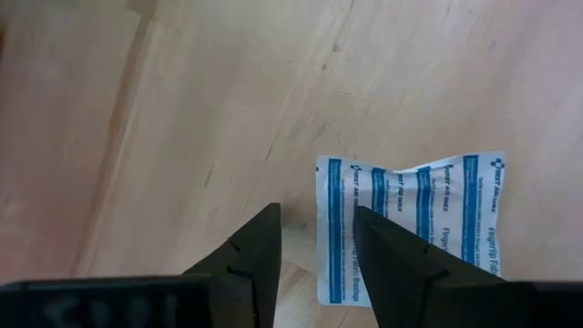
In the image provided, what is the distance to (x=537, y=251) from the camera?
10.4 centimetres

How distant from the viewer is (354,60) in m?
0.100

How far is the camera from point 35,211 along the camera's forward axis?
0.391 feet

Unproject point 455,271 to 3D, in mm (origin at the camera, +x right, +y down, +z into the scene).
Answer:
(33, 22, 61)

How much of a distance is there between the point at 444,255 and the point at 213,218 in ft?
0.261

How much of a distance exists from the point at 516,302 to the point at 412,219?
0.067m

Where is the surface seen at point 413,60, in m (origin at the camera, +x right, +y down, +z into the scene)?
(0.040, -0.036, 0.099)

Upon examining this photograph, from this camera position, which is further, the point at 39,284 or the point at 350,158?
the point at 350,158

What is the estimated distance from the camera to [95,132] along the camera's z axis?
0.367 feet

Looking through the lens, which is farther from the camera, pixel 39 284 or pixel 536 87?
pixel 536 87

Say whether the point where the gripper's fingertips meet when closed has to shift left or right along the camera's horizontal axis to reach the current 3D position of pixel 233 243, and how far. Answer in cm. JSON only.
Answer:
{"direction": "left", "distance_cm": 2.5}

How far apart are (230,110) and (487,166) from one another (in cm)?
9.2

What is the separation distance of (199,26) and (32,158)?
8.5 centimetres

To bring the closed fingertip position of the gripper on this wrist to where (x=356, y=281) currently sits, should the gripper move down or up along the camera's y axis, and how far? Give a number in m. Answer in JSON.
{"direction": "down", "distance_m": 0.024}

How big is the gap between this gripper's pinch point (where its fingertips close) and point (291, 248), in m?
0.017

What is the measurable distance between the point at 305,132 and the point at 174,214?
0.060m

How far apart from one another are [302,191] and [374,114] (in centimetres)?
3.7

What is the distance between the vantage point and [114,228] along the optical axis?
0.117 meters

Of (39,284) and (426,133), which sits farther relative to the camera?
(426,133)

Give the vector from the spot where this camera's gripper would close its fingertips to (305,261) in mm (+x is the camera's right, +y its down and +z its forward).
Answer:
(-6, 17, 3)

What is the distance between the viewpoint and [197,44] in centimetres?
10.4

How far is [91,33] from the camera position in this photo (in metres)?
0.106

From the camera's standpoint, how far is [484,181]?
3.99 inches

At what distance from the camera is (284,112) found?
105 millimetres

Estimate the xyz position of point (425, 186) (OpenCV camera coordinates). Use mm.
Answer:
(46, 7, 103)
